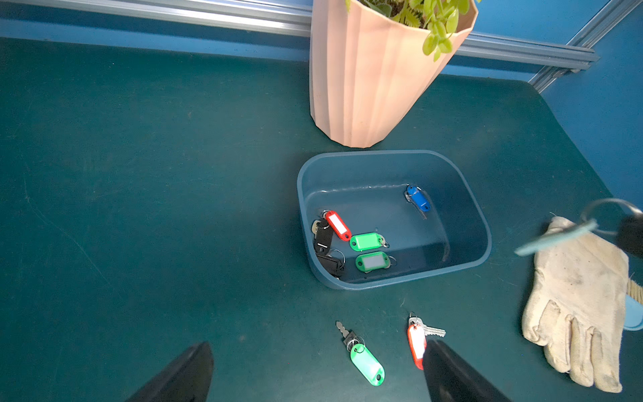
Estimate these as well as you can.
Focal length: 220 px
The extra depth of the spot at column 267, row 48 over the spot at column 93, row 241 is 0.16 metres.
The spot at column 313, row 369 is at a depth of 0.24 metres.
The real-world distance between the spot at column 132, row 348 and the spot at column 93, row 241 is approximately 0.12 metres.
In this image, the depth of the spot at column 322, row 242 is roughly 0.29 metres.
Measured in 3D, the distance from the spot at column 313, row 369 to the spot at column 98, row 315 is 0.22 metres.
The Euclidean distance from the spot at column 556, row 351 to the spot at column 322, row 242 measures 0.34 metres.
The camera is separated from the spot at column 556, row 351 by 0.30 metres.
